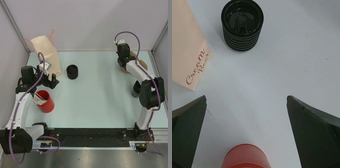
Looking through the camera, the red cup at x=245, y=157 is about 22.4 cm away.
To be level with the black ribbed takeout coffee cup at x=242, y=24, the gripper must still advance 21.4 cm.
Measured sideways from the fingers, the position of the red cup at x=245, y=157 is 0.1 cm left.
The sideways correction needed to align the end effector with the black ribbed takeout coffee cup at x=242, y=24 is 0.9 cm left.
